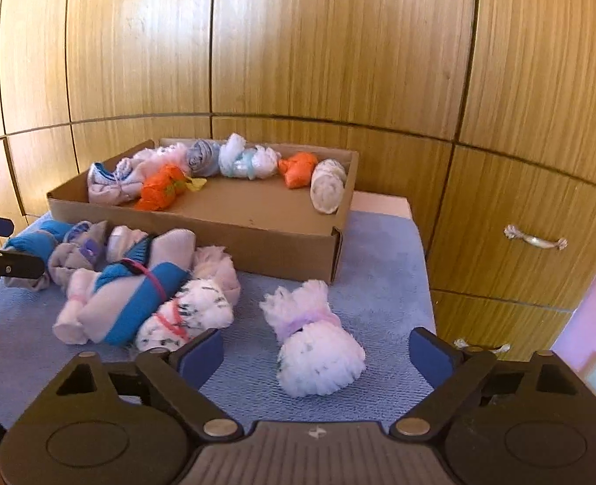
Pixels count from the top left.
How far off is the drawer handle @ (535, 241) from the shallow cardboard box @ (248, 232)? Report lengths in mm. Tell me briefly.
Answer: Just about 404 mm.
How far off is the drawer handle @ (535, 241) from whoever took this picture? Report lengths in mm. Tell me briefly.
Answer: The drawer handle @ (535, 241) sits about 378 mm away.
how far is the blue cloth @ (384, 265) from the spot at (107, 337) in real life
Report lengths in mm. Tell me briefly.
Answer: Looks like 220 mm.
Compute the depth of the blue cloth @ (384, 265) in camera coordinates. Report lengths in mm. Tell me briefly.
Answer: Its depth is about 272 mm.
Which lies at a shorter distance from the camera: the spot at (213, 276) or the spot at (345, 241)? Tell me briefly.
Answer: The nearer one is the spot at (213, 276).
